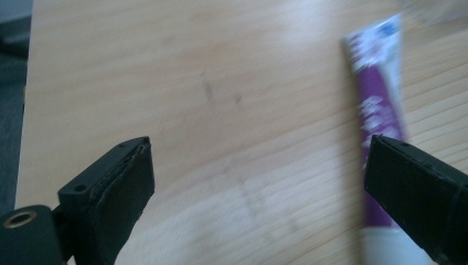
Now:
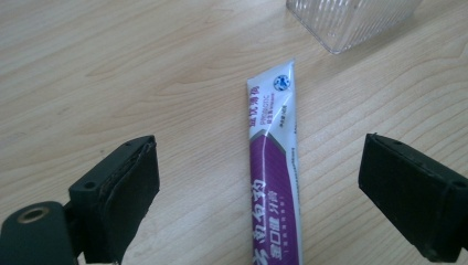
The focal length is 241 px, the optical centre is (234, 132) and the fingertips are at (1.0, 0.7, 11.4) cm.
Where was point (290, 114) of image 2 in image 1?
[397, 55]
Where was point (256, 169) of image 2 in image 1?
[365, 92]
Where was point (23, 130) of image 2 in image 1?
[132, 50]
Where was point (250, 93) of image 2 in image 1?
[349, 41]
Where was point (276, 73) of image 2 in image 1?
[380, 24]
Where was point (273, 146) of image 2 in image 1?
[380, 76]
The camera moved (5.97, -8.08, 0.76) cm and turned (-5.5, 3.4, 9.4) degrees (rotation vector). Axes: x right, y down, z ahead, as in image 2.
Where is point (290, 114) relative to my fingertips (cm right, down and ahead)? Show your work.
Match in image 1: (397, 55)
Lens distortion: small
Corrected for the turn = (397, 55) rotated by (5.5, -3.4, -9.4) degrees = (367, 7)
Disparity in y = 7 − 114 = -107 px
Pixels from centre = 7 − 132 = -125 px
Depth = (focal length × move down − pixels from centre × move ahead) ÷ disparity = (241 × (-8.08) − (-125) × 0.76) ÷ (-107) = (-1947.28 − (-95)) ÷ (-107) = -1852.28 ÷ (-107) = 17.3 cm
Right of the camera = (x − centre x) × depth ÷ focal length = (290 − 234) × 17.3 ÷ 241 = 4.0 cm
Down from the camera = (y − centre y) × depth ÷ focal length = (114 − 132) × 17.3 ÷ 241 = -1.3 cm
Offset = (right, down, depth) − fingertips = (4.0, -1.3, 17.3) − (1.0, 0.7, 11.4) = (3.0, -2.0, 5.9) cm
Is that point where the fingertips would close? no
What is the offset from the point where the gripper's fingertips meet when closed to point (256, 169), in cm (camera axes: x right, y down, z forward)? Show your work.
Match in image 1: (365, 92)
Lens distortion: small
Corrected for the turn = (365, 92) rotated by (5.5, -3.4, -9.4) degrees = (340, 50)
Disparity in y = 50 − 169 = -119 px
Pixels from centre = 50 − 132 = -82 px
Depth = (focal length × move down − pixels from centre × move ahead) ÷ disparity = (241 × (-8.08) − (-82) × 0.76) ÷ (-119) = (-1947.28 − (-62.32)) ÷ (-119) = -1884.96 ÷ (-119) = 15.8 cm
Right of the camera = (x − centre x) × depth ÷ focal length = (256 − 234) × 15.8 ÷ 241 = 1.4 cm
Down from the camera = (y − centre y) × depth ÷ focal length = (169 − 132) × 15.8 ÷ 241 = 2.4 cm
Offset = (right, down, depth) − fingertips = (1.4, 2.4, 15.8) − (1.0, 0.7, 11.4) = (0.4, 1.7, 4.4) cm
Is that point where the fingertips would close? no
